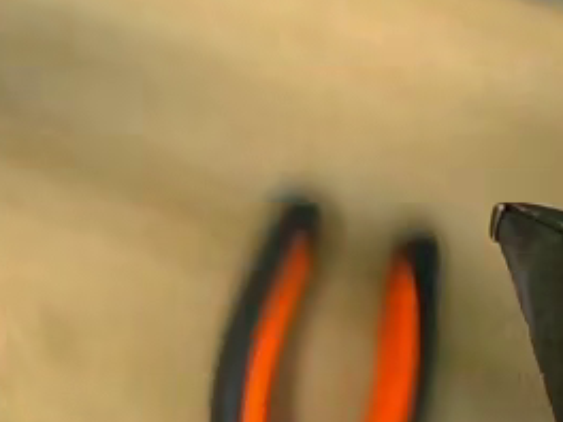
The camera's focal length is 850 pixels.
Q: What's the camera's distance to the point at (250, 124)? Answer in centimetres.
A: That's 26.2 centimetres.
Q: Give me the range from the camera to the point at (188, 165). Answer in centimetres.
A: The camera is 25.3 centimetres from the point at (188, 165).
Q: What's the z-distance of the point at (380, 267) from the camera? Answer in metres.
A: Its depth is about 0.260 metres.
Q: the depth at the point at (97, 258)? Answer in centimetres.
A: The camera is 23.6 centimetres from the point at (97, 258).
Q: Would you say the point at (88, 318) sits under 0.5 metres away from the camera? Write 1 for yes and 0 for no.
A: 1
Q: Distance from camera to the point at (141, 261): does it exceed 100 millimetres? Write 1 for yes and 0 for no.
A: 1
